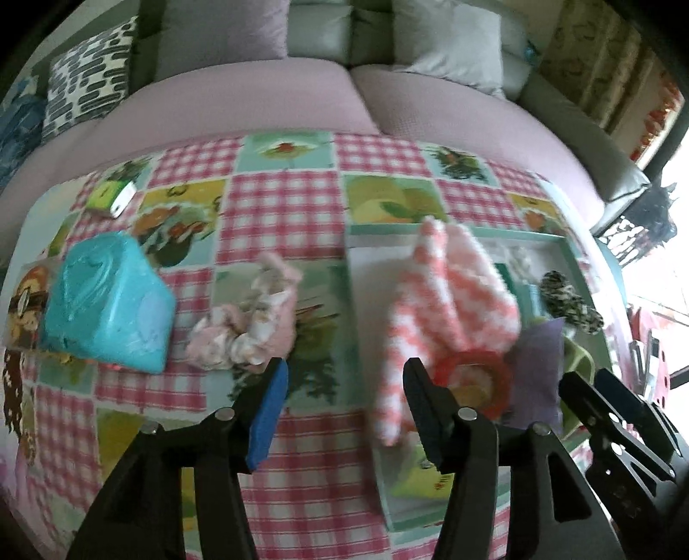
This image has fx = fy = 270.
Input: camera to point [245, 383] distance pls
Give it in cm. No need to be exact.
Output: 18 cm
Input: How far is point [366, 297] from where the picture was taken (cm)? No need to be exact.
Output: 22 cm
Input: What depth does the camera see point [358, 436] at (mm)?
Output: 171 mm
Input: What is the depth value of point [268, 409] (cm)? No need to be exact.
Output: 8 cm
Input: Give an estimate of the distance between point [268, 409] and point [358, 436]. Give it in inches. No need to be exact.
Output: 4 in
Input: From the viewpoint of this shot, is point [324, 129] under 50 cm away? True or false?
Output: true
